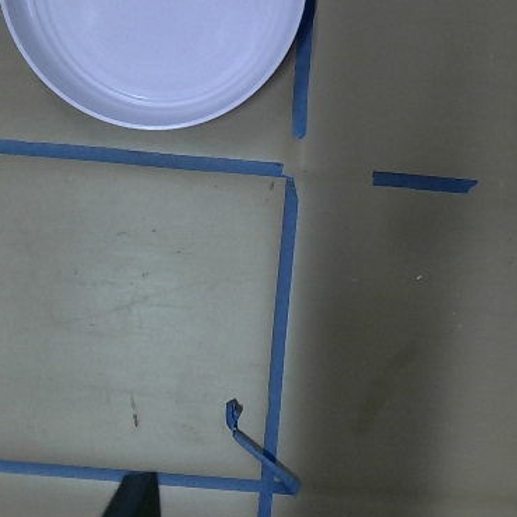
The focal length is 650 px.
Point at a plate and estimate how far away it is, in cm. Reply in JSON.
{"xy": [154, 16], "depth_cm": 43.7}
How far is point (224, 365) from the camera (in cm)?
47.9
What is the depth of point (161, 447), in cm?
48.8
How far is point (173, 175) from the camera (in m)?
0.457
